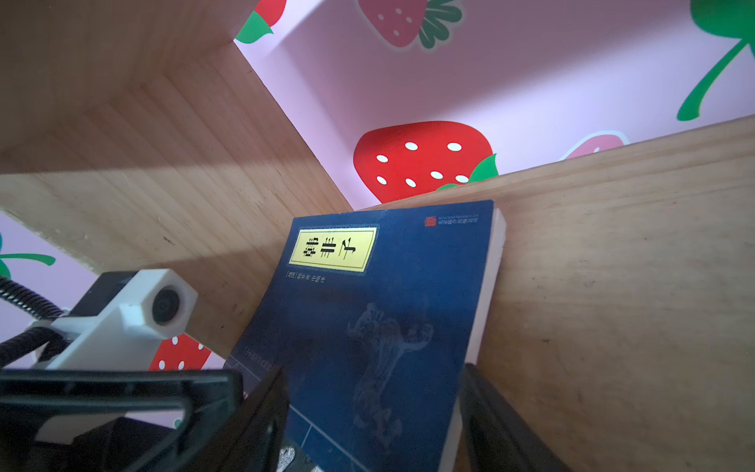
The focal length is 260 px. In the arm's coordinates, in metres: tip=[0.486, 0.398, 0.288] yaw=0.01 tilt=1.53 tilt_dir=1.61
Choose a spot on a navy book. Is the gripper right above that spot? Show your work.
Navy book: at (379, 310)
Where the gripper would land: (401, 413)
Gap right in the picture ≈ -0.002 m
Gap up in the picture ≈ 0.043 m
Picture right, in the arm's axes = (cos(yaw), sin(yaw)) = (cos(0.01), sin(0.01)) = (1.000, 0.010)
Picture up, in the arm's axes = (-sin(yaw), cos(yaw)) = (-0.010, 1.000)
Move = gap right × picture right + gap up × picture up = -0.002 × (1.000, 0.010) + 0.043 × (-0.010, 1.000) = (-0.002, 0.043) m
Goal = tip + move = (0.486, 0.398) + (-0.002, 0.043) = (0.484, 0.441) m
Length of the move = √((-0.002)² + 0.043²) = 0.043 m
Lined up (within 0.02 m)? 0.043 ≥ 0.02, so no
